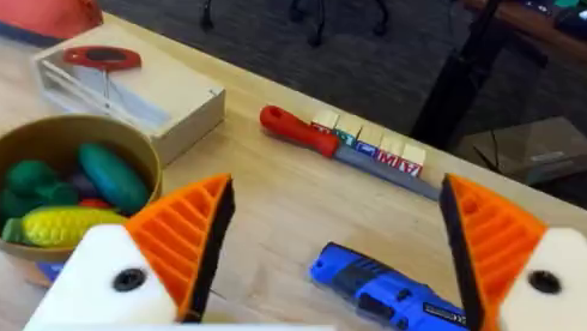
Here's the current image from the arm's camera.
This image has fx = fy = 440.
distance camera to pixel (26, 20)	23 inches.
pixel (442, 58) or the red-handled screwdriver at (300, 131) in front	The red-handled screwdriver at (300, 131).
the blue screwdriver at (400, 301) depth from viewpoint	16 inches.
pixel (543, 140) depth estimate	73 inches.
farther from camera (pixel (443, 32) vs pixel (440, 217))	Pixel (443, 32).
